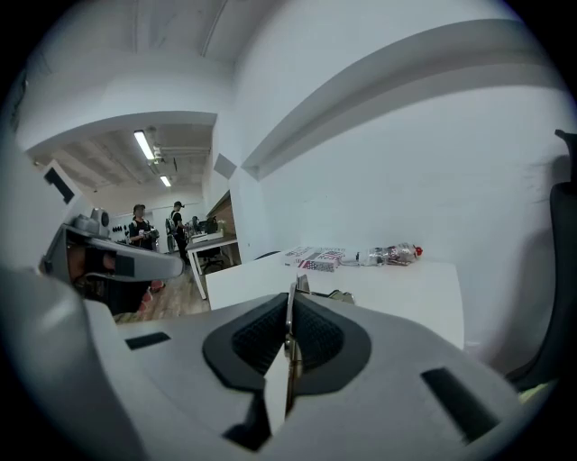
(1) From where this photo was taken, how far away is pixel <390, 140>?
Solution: 38.8 cm
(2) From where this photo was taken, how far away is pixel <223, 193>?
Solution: 229.4 cm
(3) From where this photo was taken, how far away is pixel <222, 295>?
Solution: 39.8 cm
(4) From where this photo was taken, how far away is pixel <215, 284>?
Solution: 48.0 cm
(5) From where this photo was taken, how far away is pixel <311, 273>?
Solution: 48.9 cm
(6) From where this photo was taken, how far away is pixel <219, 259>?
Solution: 354.1 cm
